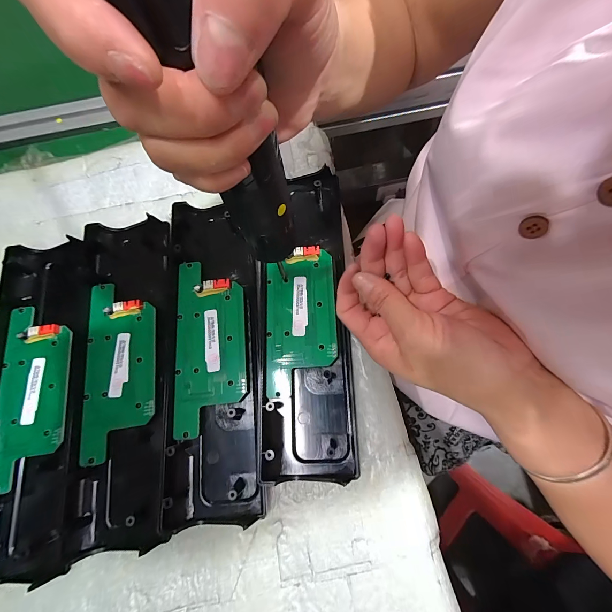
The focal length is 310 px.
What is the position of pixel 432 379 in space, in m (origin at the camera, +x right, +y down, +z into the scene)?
(0.073, 0.042, 0.175)

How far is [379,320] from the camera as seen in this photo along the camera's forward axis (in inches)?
8.25

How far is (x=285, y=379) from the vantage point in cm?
22.9

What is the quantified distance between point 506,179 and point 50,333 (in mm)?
324

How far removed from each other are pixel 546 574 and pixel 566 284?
1.592ft

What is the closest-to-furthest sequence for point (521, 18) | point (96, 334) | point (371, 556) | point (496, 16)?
point (521, 18)
point (496, 16)
point (371, 556)
point (96, 334)

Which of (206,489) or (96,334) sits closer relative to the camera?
(206,489)

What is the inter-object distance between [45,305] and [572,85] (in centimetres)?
36.8

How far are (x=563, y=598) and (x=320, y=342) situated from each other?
1.468 feet

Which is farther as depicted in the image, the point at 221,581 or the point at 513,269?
the point at 221,581

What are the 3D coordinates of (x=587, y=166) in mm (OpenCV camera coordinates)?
(112, -55, 121)

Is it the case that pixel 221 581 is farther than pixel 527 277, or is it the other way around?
pixel 221 581

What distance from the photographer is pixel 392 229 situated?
0.190m

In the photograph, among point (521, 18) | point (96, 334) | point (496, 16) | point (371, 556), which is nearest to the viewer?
point (521, 18)

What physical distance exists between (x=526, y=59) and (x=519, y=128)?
3.3 cm

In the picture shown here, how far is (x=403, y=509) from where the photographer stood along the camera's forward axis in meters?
0.208

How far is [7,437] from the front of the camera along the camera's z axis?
0.737 feet

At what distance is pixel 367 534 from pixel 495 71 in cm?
27.6

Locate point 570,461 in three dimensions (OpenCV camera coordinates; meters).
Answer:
(0.146, 0.086, 0.169)

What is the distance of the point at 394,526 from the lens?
20.6cm

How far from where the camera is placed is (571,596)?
14.08 inches

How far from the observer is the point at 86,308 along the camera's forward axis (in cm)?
25.5

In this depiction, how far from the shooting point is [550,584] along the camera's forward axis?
0.377 metres
